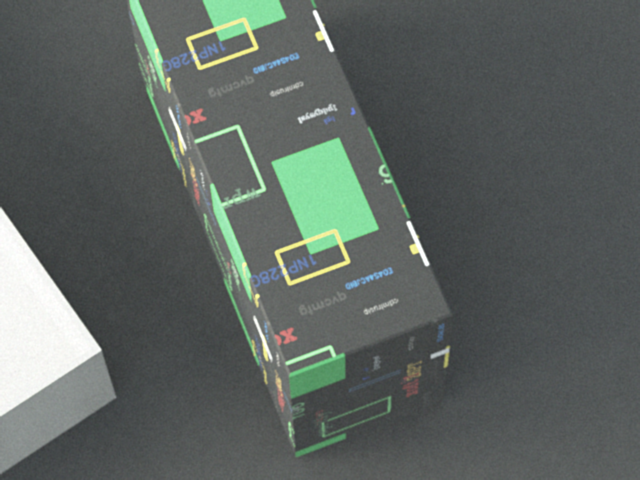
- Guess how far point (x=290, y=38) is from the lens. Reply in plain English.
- I'd estimate 0.802 m.
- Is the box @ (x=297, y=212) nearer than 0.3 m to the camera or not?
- Nope
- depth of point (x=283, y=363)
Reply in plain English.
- Around 0.756 m.
